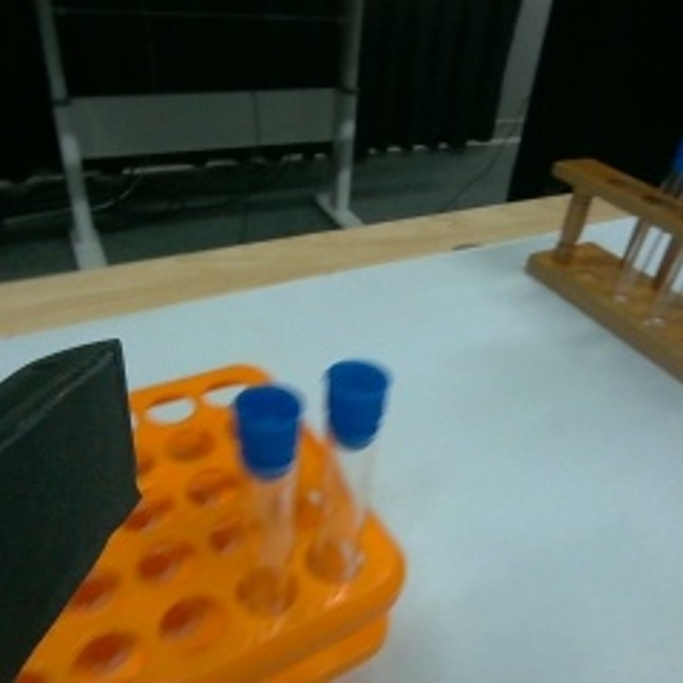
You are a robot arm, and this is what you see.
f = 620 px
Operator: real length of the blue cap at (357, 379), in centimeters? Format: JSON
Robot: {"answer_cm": 2.2}
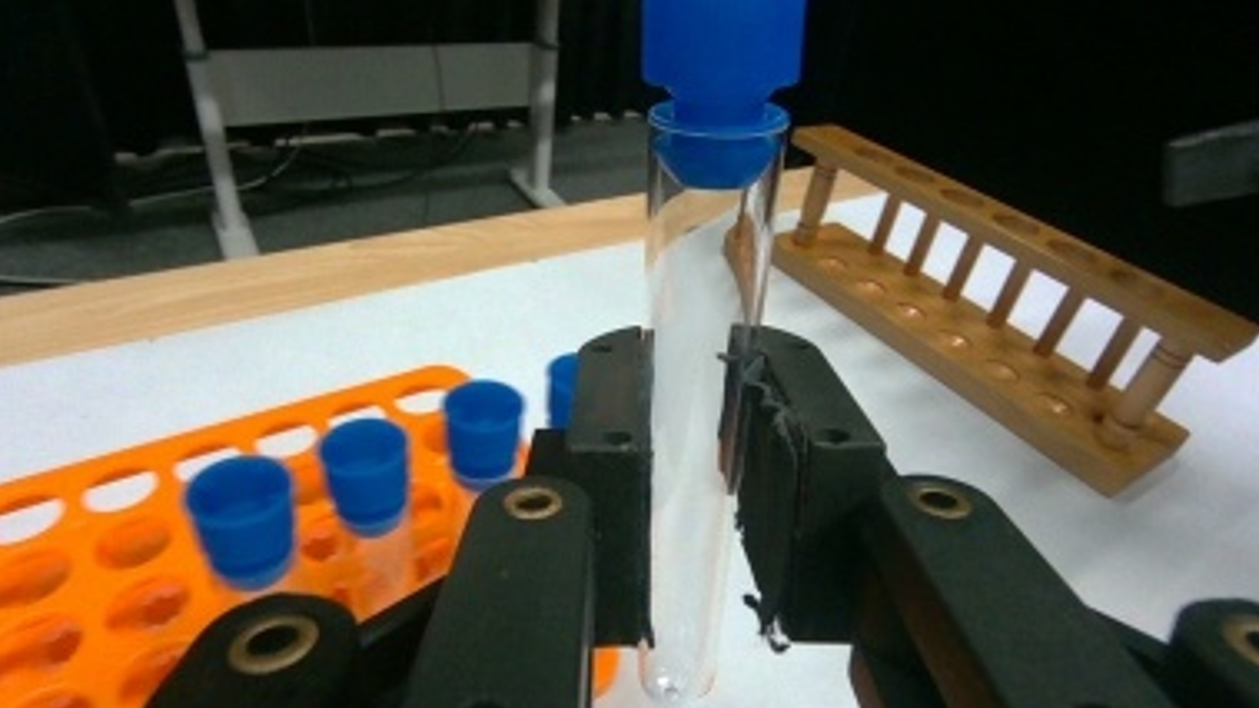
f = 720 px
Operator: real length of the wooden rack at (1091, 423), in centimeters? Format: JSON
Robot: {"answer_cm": 21.4}
